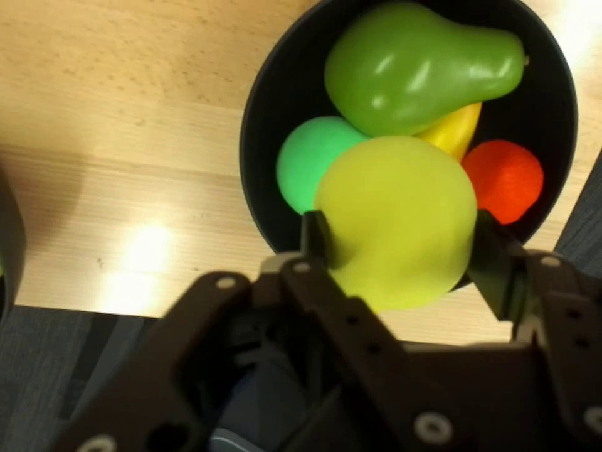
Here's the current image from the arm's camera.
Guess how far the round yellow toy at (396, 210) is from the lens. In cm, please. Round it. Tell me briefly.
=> The depth of the round yellow toy at (396, 210) is 15 centimeters.
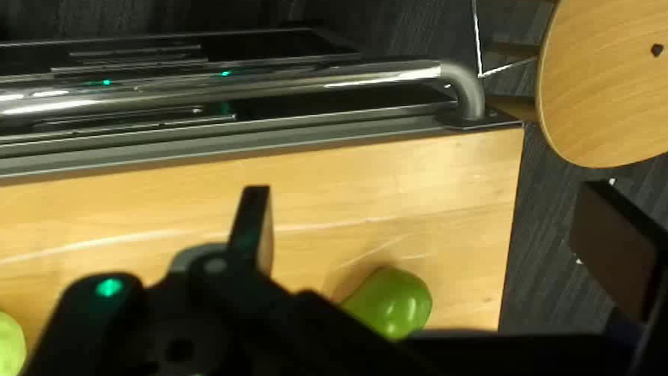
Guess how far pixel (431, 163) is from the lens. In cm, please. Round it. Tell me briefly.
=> The depth of pixel (431, 163) is 48 centimeters.
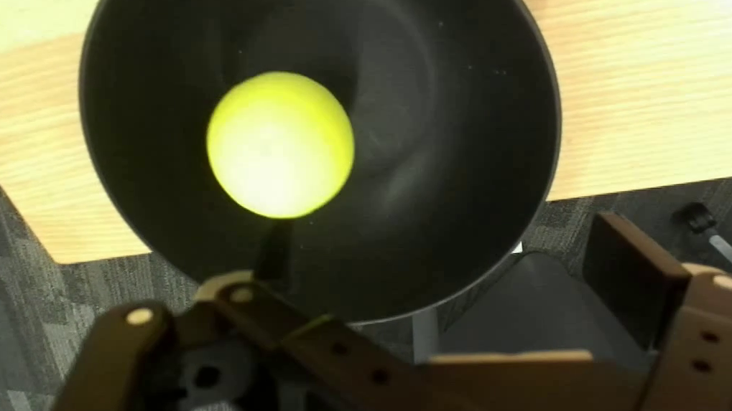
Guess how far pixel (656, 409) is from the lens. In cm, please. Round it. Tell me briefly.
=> The depth of pixel (656, 409) is 7 centimeters.
